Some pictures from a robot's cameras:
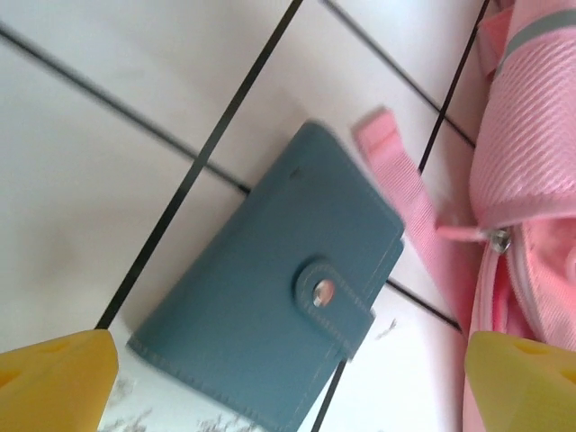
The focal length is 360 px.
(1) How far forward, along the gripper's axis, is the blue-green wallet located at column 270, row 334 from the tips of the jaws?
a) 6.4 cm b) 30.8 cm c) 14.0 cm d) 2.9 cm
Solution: d) 2.9 cm
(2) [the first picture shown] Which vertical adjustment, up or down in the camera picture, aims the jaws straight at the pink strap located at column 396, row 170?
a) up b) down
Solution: a) up
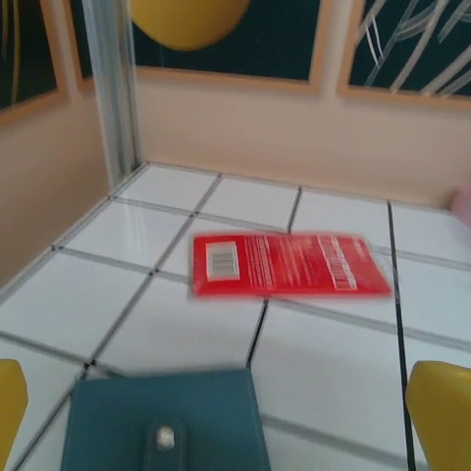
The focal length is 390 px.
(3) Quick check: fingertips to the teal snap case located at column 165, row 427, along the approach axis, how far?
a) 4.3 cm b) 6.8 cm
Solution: b) 6.8 cm
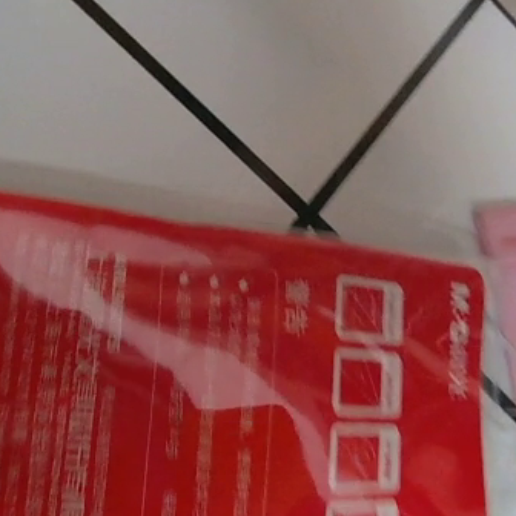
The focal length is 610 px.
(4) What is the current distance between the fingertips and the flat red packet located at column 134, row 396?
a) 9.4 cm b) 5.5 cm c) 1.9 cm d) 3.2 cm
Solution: d) 3.2 cm
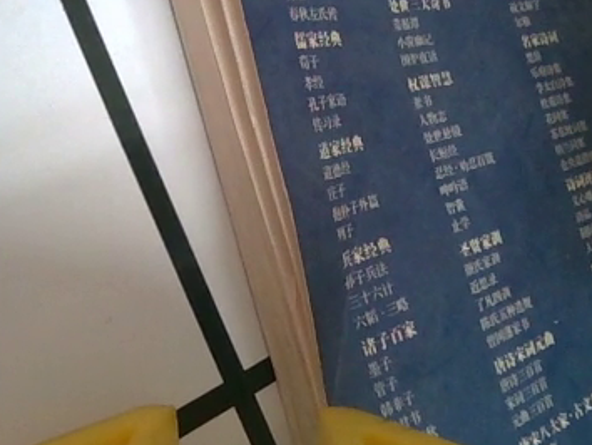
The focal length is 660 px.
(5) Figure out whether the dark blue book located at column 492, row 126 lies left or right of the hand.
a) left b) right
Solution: b) right
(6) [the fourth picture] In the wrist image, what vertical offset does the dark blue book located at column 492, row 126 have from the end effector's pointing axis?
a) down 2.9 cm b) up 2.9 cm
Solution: b) up 2.9 cm
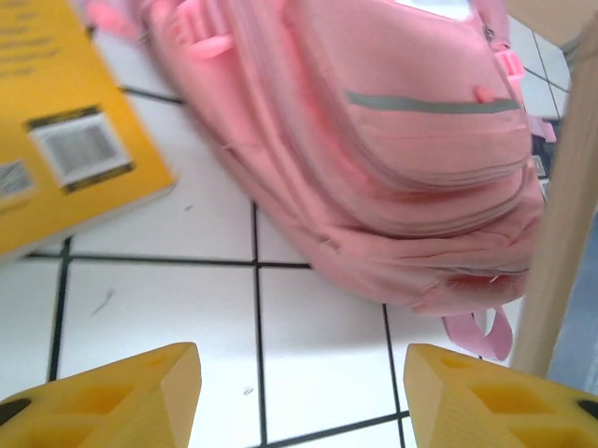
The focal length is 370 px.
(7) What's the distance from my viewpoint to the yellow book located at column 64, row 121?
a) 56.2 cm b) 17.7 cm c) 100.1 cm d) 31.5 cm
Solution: b) 17.7 cm
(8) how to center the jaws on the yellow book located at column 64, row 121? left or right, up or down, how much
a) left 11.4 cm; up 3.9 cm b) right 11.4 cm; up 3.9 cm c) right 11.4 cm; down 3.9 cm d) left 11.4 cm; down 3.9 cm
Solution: a) left 11.4 cm; up 3.9 cm
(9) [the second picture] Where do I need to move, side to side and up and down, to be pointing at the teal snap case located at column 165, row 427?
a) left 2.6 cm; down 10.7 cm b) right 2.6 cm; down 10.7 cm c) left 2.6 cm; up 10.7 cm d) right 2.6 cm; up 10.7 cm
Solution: a) left 2.6 cm; down 10.7 cm
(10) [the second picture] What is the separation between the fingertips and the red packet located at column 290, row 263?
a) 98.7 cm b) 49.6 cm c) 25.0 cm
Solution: c) 25.0 cm
